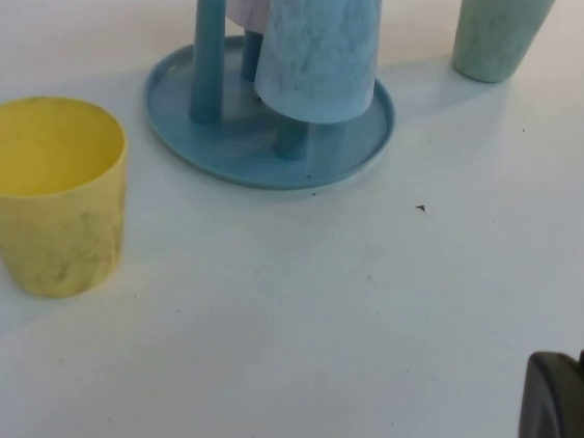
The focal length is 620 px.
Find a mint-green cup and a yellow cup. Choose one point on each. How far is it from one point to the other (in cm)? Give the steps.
Mint-green cup: at (501, 29), depth ≈ 52.1 cm
Yellow cup: at (56, 194), depth ≈ 27.3 cm
Difference across the image ≈ 30.3 cm
Depth difference = 52.1 - 27.3 = 24.8 cm
Straight-line distance = sqrt(difference across the image^2 + depth difference^2) = sqrt(30.3^2 + 24.8^2) = 39.2 cm
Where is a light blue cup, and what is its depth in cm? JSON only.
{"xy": [316, 49], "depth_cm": 35.3}
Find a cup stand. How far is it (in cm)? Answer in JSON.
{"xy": [342, 153], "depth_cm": 46.2}
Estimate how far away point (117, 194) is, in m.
0.308
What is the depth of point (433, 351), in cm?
35.1
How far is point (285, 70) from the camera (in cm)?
36.8
